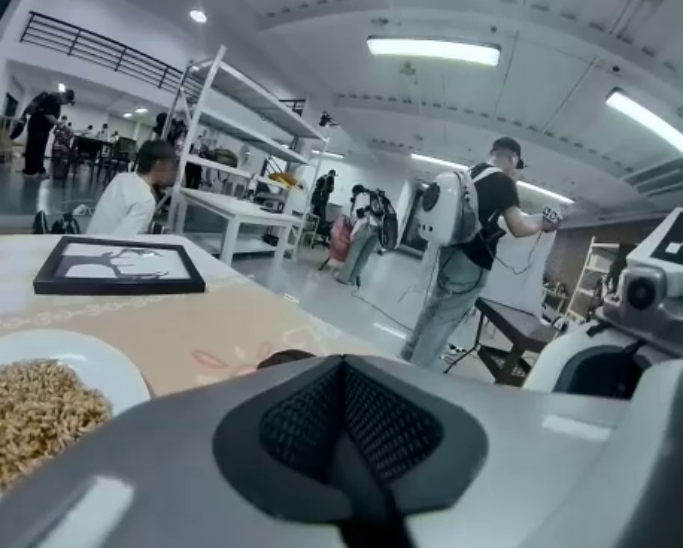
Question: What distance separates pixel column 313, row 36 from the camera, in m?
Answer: Approximately 1.71 metres.

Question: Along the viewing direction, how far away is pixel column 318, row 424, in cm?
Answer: Its depth is about 9 centimetres.

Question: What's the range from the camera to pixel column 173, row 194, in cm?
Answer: It's roughly 140 centimetres from the lens.

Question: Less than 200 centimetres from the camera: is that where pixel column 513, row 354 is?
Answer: yes

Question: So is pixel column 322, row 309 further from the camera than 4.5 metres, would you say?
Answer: no

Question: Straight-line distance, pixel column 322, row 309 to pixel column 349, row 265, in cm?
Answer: Somewhere around 101 centimetres.

